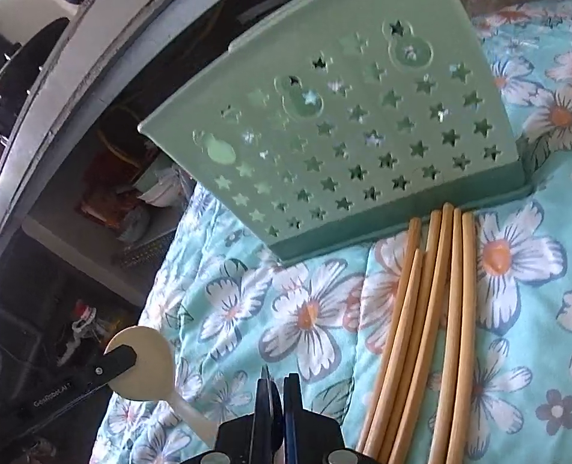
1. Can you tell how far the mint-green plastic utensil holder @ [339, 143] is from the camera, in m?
0.194 m.
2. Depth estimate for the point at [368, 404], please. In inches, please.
6.3 in.
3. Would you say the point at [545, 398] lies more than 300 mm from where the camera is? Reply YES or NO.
NO.
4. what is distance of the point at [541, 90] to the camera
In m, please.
0.203 m.
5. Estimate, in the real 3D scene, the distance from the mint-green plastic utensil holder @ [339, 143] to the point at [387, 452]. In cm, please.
15.5 cm.
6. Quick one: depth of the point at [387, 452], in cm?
13.7 cm.
